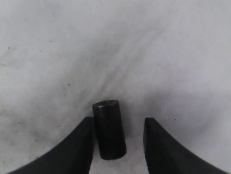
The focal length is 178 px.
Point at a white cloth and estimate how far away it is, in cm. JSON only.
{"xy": [108, 43], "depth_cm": 12.6}
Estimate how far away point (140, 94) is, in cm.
13.0
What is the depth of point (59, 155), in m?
0.07
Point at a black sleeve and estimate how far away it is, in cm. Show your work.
Position in the image: (109, 128)
Endpoints: (104, 100), (113, 159)
Size in the image = sqrt((113 - 104)^2 + (159 - 100)^2) = 60 px
Real size ≈ 3.7 cm
Distance from the camera = focal length * real size / size in the image = 178 * 3.7 / 60 = 11.0 cm
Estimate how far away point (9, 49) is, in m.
0.12
